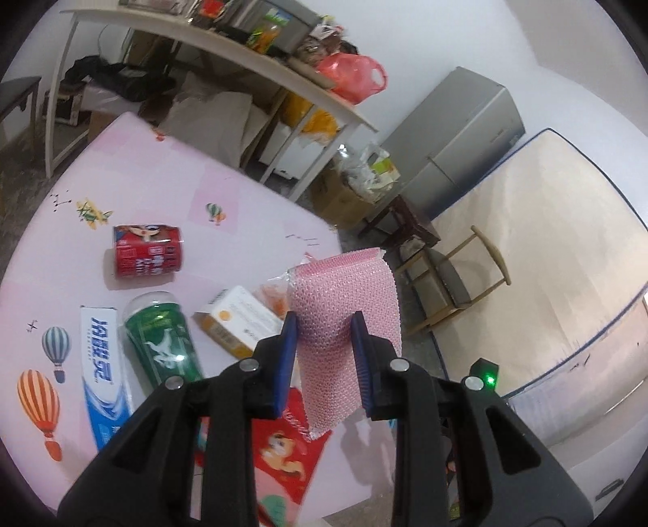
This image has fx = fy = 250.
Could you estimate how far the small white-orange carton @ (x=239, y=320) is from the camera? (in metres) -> 0.287 m
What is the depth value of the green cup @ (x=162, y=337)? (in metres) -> 0.185 m
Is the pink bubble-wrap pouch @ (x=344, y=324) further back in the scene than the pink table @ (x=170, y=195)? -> no
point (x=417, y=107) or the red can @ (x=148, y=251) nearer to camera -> the red can @ (x=148, y=251)
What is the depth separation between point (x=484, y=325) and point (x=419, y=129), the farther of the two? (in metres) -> 0.409 m
